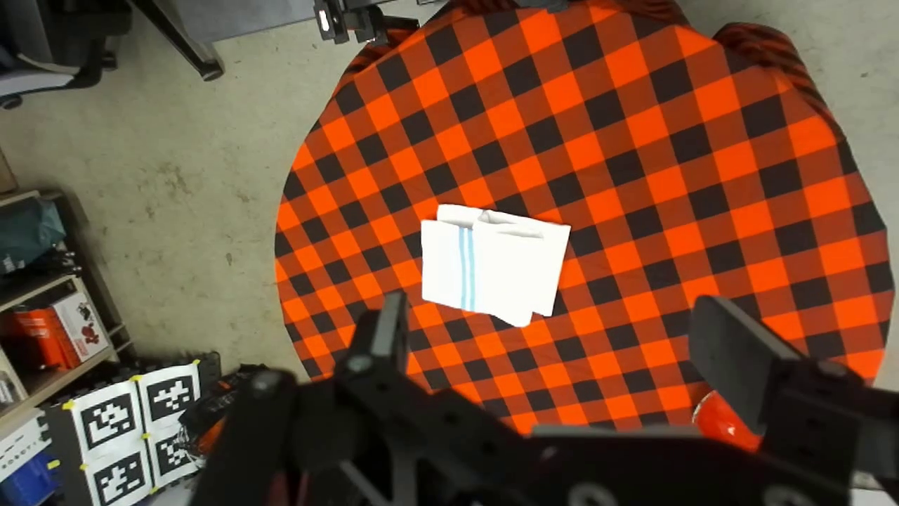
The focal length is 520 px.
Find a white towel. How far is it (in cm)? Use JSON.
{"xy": [491, 251], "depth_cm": 73.6}
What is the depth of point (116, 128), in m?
1.89
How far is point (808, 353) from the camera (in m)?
0.69
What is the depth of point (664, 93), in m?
0.62
